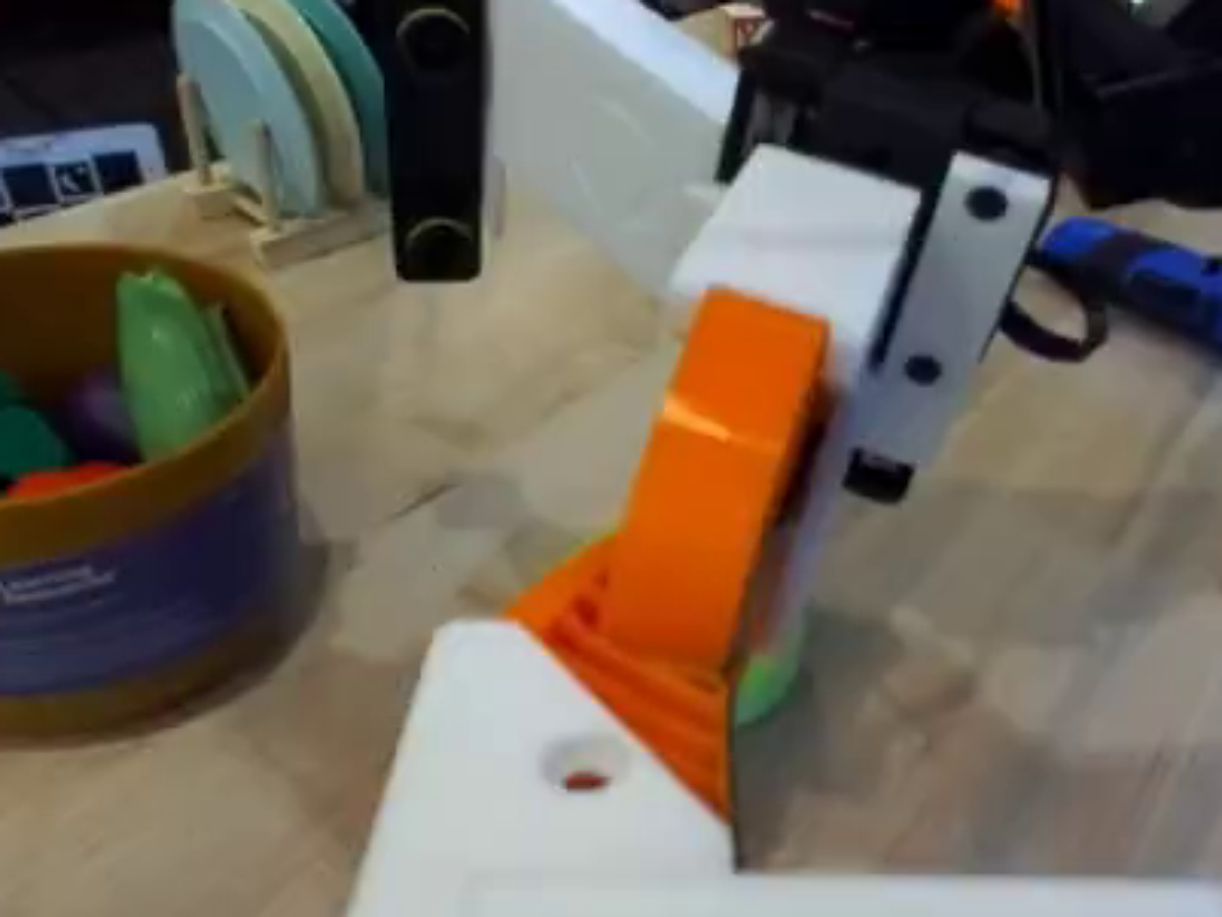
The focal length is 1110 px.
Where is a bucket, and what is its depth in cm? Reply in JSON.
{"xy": [56, 610], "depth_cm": 28.8}
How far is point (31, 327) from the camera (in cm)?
36.5
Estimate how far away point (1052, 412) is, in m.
0.529
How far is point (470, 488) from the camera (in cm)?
43.8
